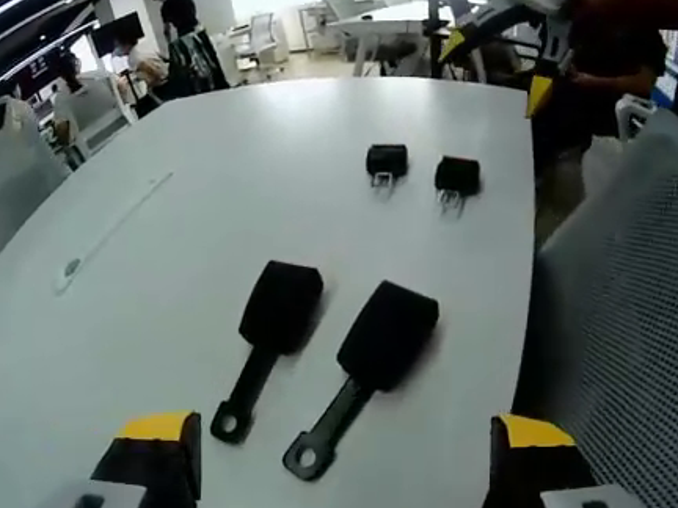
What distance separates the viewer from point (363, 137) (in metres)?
0.472

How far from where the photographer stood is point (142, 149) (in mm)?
641

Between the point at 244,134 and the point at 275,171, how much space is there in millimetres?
179

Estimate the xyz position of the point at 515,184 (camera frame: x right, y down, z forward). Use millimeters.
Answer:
(210, -83, 350)

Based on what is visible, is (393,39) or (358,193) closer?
(358,193)

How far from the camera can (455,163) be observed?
1.153ft

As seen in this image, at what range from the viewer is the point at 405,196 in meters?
0.362

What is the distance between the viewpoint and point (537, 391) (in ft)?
0.669

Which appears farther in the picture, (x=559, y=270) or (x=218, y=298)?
(x=218, y=298)

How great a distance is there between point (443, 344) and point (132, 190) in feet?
1.824

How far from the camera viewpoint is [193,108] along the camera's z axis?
2.495ft

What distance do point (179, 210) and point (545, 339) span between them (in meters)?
0.456

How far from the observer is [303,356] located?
25.3 cm

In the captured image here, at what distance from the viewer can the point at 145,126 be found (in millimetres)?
777

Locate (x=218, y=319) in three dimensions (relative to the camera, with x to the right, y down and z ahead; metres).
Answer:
(-0.111, 0.060, 0.290)

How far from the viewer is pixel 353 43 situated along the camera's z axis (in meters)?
2.143

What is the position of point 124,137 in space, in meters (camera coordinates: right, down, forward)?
(-0.610, -0.333, 0.763)

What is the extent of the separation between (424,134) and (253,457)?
0.451m

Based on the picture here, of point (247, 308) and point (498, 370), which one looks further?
point (247, 308)

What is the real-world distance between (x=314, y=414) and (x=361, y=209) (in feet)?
0.725

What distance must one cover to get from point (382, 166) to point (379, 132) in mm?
118
